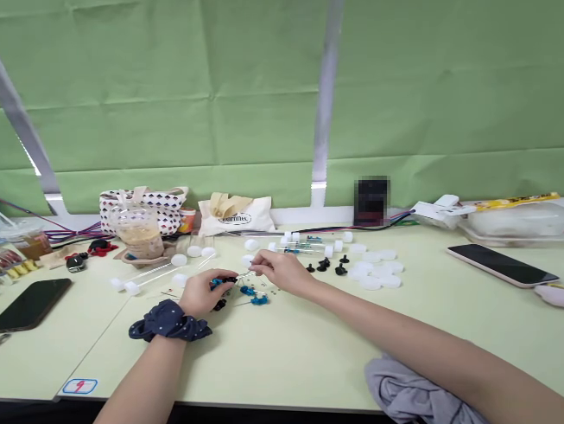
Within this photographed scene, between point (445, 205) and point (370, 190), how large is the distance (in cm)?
17.6

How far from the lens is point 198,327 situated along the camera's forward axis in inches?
12.74

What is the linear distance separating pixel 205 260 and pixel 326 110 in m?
0.541

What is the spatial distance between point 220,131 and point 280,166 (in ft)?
0.589

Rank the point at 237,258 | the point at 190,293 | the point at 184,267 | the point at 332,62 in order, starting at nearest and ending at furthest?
the point at 190,293, the point at 184,267, the point at 237,258, the point at 332,62

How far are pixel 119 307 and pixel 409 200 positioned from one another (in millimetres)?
748

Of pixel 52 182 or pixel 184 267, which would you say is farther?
pixel 52 182

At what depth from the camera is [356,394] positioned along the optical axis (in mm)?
279

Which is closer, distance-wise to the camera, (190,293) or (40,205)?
(190,293)

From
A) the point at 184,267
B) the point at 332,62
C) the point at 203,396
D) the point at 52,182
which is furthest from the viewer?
the point at 52,182

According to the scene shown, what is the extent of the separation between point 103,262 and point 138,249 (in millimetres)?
151

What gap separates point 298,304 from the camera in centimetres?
43.9

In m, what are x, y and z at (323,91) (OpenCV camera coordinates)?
(0.084, -0.345, 0.708)

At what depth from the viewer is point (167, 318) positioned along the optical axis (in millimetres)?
310

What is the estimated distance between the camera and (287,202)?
2.511ft

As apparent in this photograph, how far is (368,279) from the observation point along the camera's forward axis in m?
0.512

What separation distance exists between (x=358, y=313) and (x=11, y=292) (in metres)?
0.674

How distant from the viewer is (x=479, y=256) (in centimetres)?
60.7

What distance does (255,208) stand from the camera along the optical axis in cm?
73.2

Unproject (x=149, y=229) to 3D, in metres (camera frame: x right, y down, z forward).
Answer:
(-0.284, 0.046, 0.553)

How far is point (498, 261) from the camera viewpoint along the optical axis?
0.586 meters

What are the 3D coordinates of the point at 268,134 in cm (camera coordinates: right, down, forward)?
(-3.9, -23.5, 70.8)

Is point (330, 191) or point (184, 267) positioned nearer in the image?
point (184, 267)
